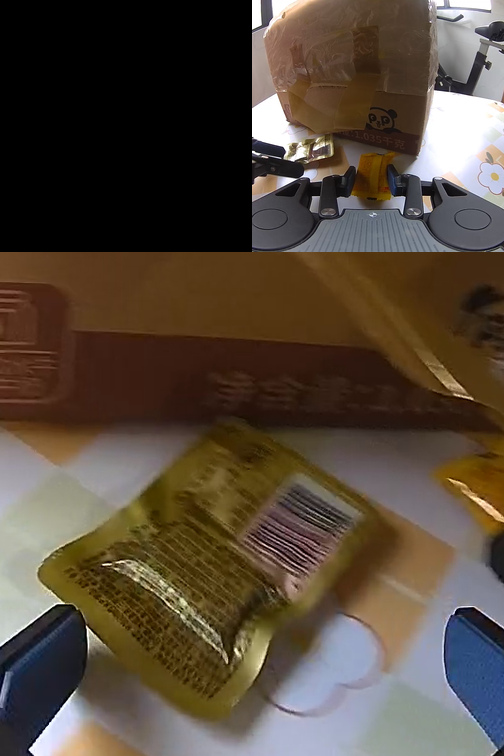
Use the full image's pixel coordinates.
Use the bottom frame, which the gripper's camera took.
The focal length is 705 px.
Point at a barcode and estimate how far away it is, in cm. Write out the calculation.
Location: (300, 535)
Endpoints: (266, 506), (330, 556)
Span in the image = sqrt((330 - 266)**2 + (556 - 506)**2) = 81 px
True span ~ 2.3 cm
Distance = focal length * true span / span in the image = 705 * 2.3 / 81 = 20.0 cm
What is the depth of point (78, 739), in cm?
14.8
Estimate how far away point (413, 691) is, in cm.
18.0
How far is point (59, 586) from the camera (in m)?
0.167
